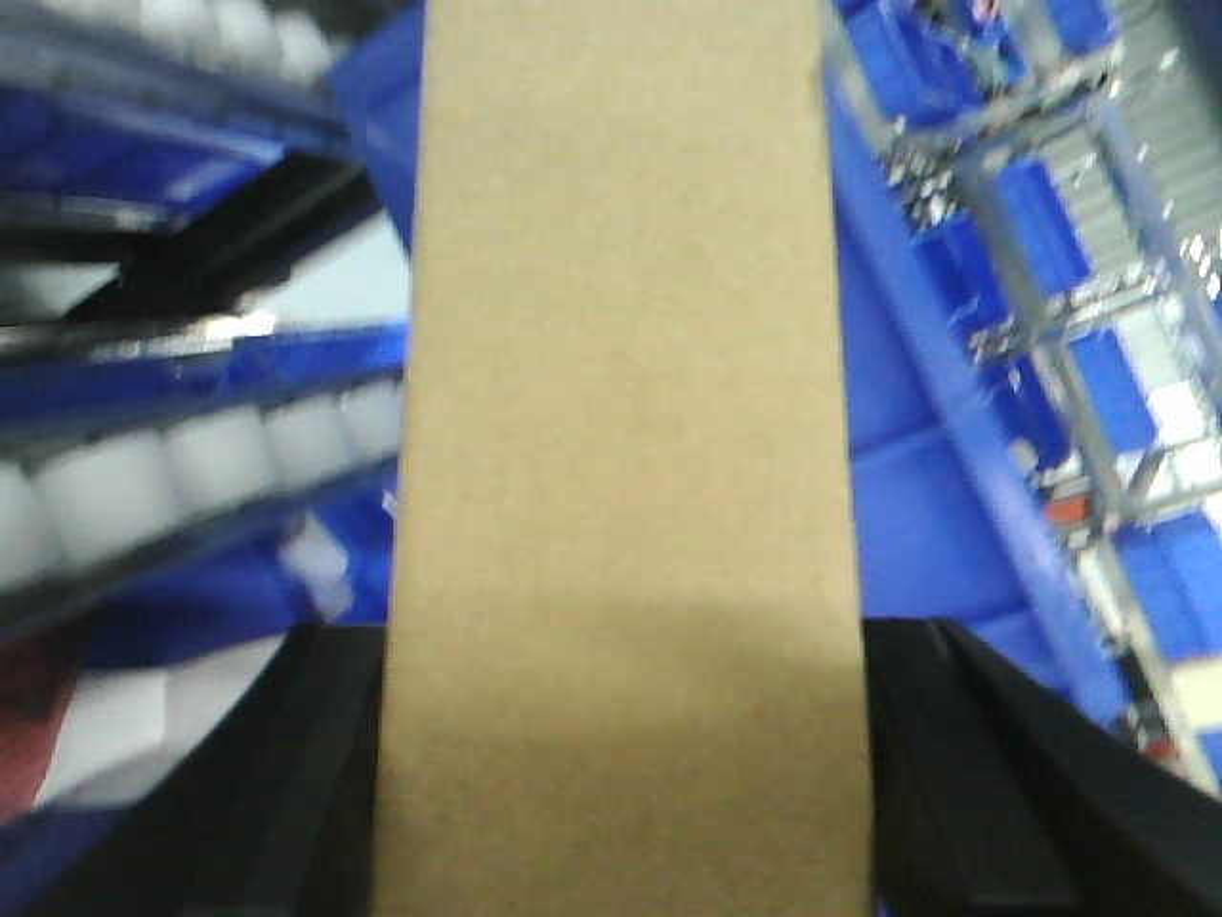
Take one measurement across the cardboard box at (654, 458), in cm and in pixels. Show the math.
True size: about 4.7 cm
Endpoints: (403, 458), (846, 458)
Size in the image = 846 - 403 = 443 px
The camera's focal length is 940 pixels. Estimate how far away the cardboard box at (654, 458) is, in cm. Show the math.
Depth = focal length * true size / size in the image = 940 * 4.7 / 443 = 10.0 cm
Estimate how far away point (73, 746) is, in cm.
49.7
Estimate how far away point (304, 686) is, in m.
0.09
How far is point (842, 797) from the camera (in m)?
0.09
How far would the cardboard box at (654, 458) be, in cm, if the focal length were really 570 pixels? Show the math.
Depth = focal length * true size / size in the image = 570 * 4.7 / 443 = 6.0 cm
